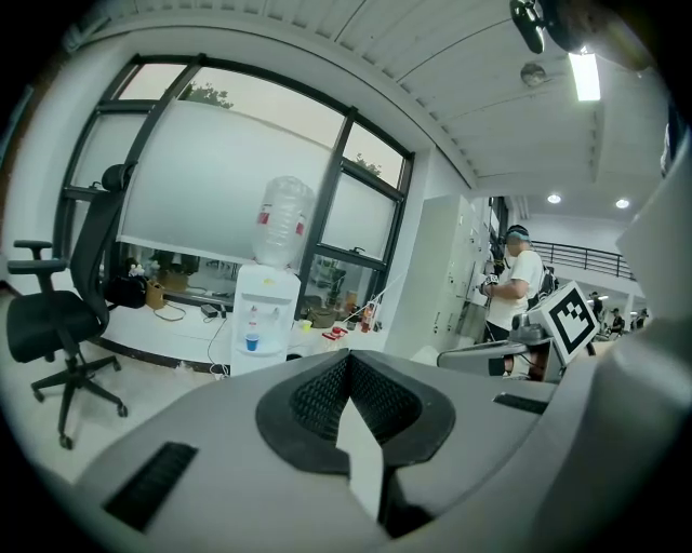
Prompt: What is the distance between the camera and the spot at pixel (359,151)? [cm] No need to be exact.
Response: Looks like 151 centimeters.

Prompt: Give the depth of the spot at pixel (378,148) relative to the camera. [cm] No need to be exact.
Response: Around 162 centimeters.

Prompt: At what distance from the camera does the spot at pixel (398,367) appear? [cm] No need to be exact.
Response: About 8 centimeters from the camera.

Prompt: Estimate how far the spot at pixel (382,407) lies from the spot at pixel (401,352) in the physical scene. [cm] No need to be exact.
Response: Close to 162 centimeters.

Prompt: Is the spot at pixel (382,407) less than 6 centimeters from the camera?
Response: No.

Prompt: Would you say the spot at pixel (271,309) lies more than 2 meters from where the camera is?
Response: No.

